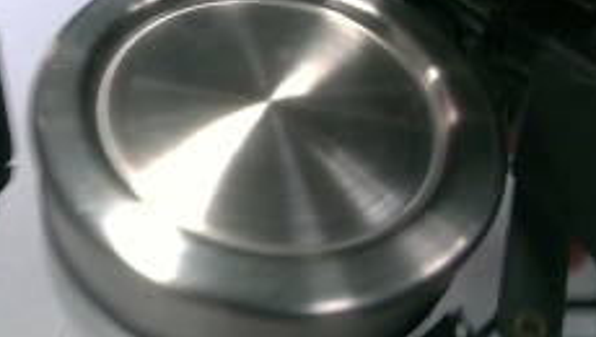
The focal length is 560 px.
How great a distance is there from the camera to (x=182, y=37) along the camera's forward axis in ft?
0.292

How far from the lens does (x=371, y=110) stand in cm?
10.4

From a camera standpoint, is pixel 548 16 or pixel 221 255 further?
pixel 548 16

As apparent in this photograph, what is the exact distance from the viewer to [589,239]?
0.083 m

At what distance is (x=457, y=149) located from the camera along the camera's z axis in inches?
3.69

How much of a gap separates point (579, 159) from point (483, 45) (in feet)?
0.160

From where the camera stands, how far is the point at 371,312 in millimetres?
87

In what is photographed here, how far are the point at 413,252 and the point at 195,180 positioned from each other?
0.037 metres

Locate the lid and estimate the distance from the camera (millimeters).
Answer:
[268, 151], 81 millimeters

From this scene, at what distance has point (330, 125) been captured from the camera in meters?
0.094

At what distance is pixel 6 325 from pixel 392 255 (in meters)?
0.184

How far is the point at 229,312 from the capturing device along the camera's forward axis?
81mm

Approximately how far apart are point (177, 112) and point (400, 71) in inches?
1.89

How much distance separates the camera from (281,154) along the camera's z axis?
8.1 cm

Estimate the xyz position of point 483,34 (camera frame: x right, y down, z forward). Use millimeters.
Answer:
(39, -29, 123)

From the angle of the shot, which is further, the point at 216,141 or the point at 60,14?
the point at 60,14

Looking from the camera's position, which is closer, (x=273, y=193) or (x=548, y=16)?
(x=273, y=193)

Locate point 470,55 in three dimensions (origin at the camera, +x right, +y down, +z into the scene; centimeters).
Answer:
(3.7, -2.5, 12.6)
